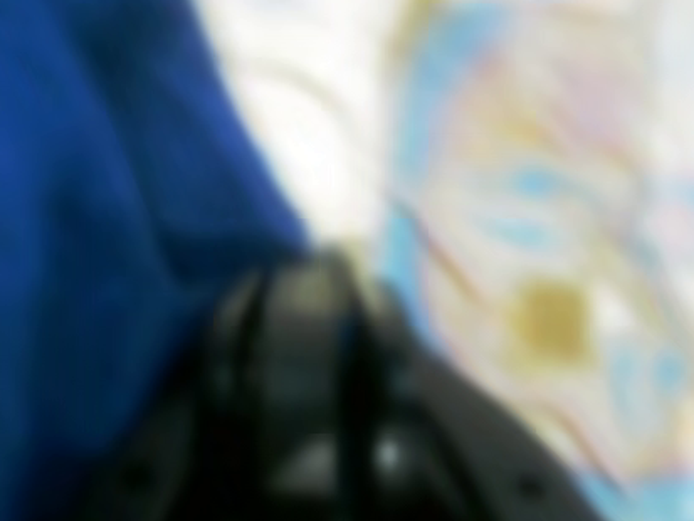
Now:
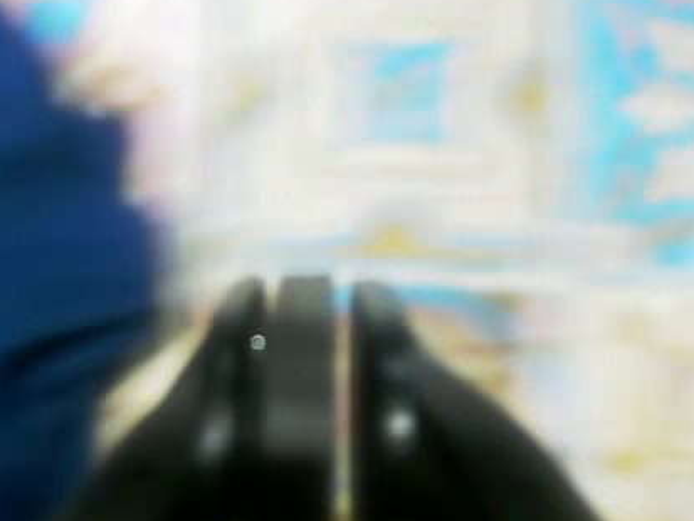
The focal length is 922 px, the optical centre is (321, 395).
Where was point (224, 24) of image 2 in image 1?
out of view
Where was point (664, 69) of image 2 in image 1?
out of view
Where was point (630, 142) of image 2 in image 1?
out of view
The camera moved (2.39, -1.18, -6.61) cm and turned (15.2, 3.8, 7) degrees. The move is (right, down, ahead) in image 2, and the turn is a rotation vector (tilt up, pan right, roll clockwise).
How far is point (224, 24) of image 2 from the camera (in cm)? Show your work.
Match in image 1: out of view, so can't triangulate
Depth ~ 20.6 cm
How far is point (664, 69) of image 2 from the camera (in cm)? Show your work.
Match in image 1: out of view, so can't triangulate
Depth ~ 22.4 cm
